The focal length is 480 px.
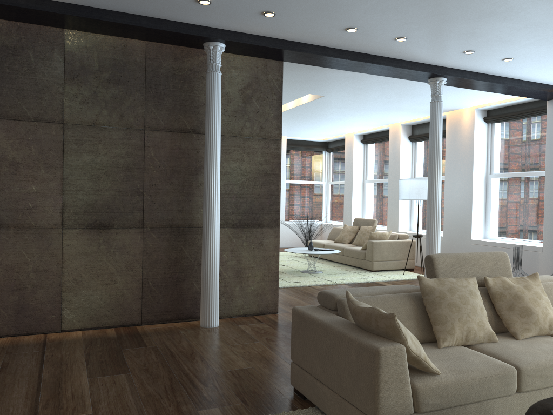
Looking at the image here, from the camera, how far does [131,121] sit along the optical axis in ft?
15.8

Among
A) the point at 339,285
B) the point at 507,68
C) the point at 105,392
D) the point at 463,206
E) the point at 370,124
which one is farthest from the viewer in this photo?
the point at 370,124

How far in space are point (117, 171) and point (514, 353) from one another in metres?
3.78

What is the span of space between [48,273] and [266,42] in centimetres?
314

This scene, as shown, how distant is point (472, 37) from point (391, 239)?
16.4 feet

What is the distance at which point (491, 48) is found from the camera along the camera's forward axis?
5.19 metres

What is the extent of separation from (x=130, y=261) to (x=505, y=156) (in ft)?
21.8

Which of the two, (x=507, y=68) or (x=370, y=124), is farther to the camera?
(x=370, y=124)

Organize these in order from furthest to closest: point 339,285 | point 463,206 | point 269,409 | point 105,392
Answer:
point 463,206, point 339,285, point 105,392, point 269,409

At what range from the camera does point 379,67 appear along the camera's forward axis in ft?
18.4

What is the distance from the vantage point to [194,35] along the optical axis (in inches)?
183

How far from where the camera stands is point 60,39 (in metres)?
4.55

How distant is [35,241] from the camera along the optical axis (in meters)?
4.50

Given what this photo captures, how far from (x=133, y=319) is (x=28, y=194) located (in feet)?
5.17

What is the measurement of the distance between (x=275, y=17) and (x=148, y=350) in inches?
125

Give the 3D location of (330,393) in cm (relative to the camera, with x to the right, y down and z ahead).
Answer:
(31, 109, 280)

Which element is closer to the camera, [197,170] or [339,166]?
[197,170]

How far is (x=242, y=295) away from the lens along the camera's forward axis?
17.6ft

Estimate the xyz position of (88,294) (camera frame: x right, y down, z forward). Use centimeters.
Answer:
(-185, 86, 470)

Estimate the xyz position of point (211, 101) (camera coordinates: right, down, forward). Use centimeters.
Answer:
(-65, -107, 486)

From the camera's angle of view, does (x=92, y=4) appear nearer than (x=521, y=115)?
Yes

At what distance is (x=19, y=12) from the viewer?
4.13 meters

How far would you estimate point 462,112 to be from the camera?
8778mm
